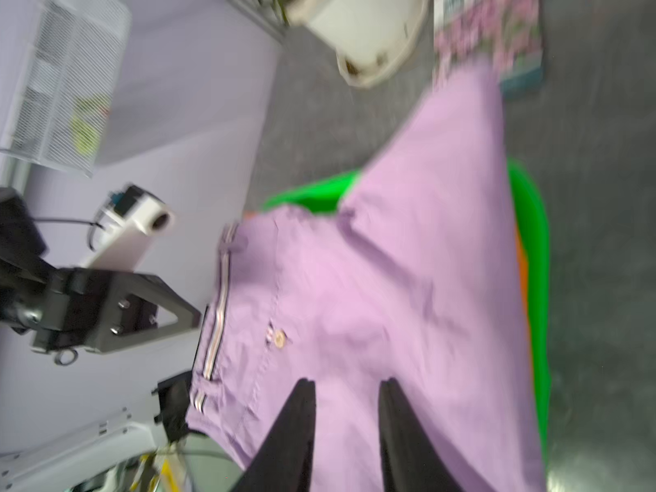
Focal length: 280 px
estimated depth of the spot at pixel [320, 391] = 224 mm
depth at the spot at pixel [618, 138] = 200 mm
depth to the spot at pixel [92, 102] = 448 mm
